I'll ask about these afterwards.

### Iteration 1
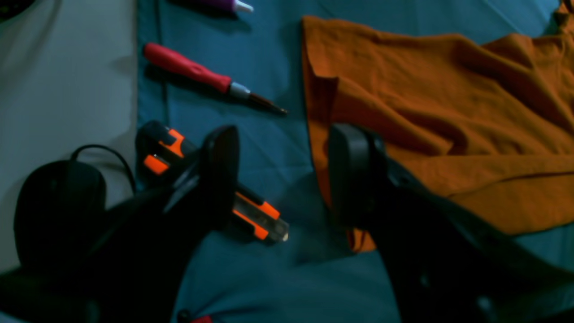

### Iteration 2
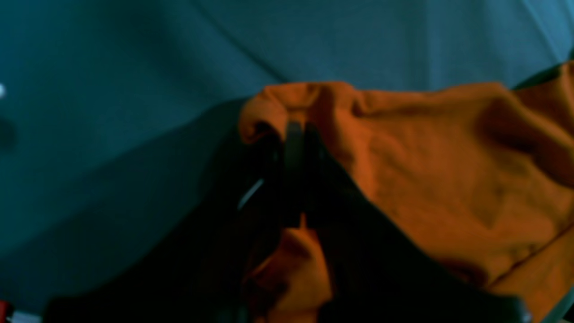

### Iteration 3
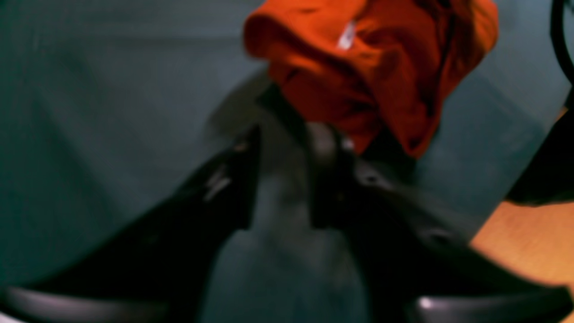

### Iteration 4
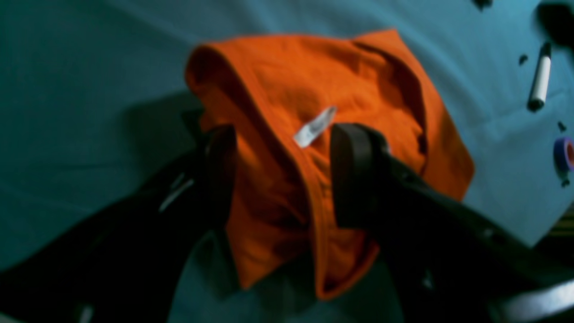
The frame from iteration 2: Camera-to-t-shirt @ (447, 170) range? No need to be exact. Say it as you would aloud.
sixteen centimetres

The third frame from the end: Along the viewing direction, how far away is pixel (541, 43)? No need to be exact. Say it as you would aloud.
eighteen centimetres

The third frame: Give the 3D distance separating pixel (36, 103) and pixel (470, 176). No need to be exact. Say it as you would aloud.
forty-one centimetres

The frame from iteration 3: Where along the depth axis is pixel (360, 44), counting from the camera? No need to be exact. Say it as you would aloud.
twenty centimetres

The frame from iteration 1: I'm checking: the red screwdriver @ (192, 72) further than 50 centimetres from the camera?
nope

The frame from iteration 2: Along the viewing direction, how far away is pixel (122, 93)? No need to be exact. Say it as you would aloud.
ten centimetres

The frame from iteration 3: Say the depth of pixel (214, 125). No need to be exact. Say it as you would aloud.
twenty-three centimetres

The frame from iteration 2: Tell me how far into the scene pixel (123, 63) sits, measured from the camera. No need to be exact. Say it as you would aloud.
nine centimetres

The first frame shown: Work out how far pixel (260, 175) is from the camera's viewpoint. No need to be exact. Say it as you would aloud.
twenty-four centimetres

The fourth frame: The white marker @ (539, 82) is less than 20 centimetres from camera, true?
nope

